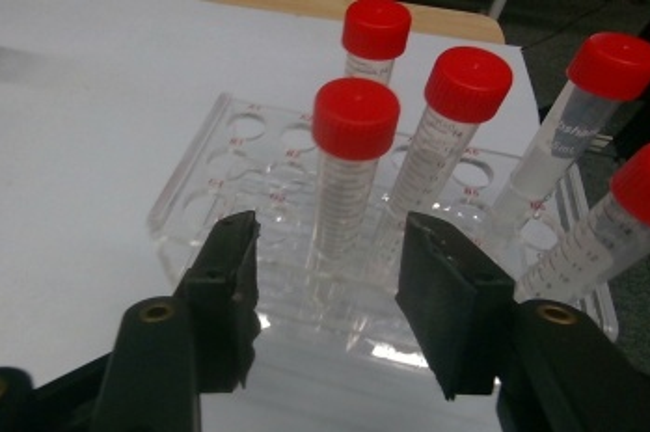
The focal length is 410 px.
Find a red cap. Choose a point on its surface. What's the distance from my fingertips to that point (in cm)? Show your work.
Where the fingertips would meet: pixel (321, 246), depth: about 11.2 cm
Red cap: pixel (470, 81), depth: about 10.4 cm
Ahead = object depth - fingertip depth = 10.4 - 11.2 = -0.8 cm
Right of the fingertips: about 3.8 cm
Down from the fingertips: about -4.3 cm
Distance = sqrt(ahead^2 + right^2 + down^2) = sqrt((-0.8)^2 + 3.8^2 + (-4.3)^2) = 5.8 cm
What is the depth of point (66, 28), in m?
0.343
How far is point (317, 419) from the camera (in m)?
0.172
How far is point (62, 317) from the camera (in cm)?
19.4
